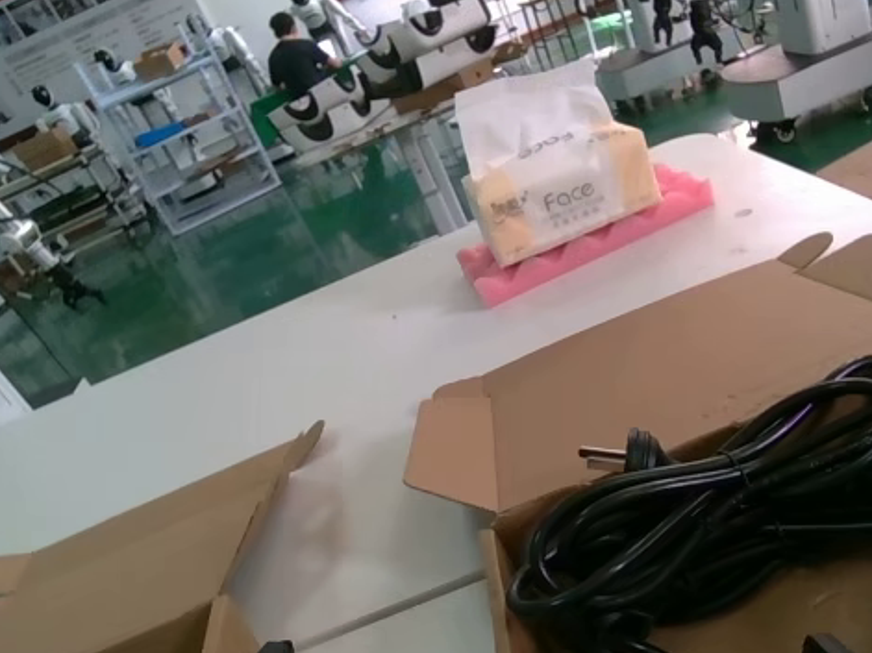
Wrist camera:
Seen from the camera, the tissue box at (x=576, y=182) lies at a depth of 24.6 in.
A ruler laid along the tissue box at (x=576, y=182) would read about 6.3 in.
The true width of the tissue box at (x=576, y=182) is 3.4 in.
